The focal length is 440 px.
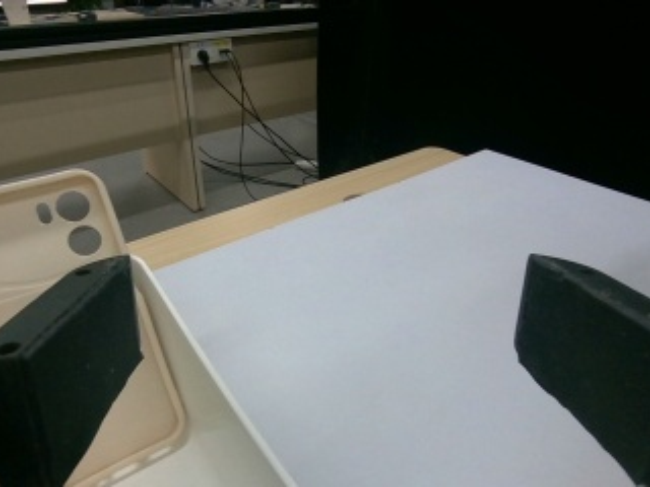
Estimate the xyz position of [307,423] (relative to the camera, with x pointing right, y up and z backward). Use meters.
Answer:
(-0.011, -0.113, -0.275)

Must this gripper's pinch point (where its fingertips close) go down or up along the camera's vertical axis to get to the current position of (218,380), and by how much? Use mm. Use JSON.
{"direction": "down", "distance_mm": 49}

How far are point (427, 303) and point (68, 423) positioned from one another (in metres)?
0.343

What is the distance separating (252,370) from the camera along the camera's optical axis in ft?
1.013

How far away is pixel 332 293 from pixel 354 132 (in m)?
1.235

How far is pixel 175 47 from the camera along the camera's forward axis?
4.811 ft

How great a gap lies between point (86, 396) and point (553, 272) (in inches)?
3.46

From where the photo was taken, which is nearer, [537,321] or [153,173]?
[537,321]

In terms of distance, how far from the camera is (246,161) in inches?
85.97

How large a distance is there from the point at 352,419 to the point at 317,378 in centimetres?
3.9

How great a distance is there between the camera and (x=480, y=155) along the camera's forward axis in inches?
26.13

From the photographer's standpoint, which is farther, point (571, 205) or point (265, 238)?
point (571, 205)

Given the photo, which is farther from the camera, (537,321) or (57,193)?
(57,193)

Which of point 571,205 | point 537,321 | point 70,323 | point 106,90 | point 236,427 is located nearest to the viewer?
point 70,323

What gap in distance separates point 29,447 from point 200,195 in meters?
1.813

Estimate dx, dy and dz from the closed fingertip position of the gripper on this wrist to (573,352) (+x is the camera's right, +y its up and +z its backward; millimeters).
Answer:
(44, -12, 31)

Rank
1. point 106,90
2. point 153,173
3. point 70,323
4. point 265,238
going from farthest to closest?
point 153,173 → point 106,90 → point 265,238 → point 70,323

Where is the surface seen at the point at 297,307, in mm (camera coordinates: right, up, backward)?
(-24, -54, -370)

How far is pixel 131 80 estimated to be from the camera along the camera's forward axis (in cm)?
143.9

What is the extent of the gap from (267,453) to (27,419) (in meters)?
0.109

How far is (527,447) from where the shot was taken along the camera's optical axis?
27.3 centimetres

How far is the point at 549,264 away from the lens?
90 mm

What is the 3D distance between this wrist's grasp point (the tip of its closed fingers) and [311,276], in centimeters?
29.4

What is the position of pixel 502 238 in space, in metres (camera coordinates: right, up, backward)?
(0.185, 0.005, -0.475)

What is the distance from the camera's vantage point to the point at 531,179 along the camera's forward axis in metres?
0.597

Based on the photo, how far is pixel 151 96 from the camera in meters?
1.503

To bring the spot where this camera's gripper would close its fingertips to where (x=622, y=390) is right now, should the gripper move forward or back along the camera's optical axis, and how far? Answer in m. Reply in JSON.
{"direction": "back", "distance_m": 0.041}
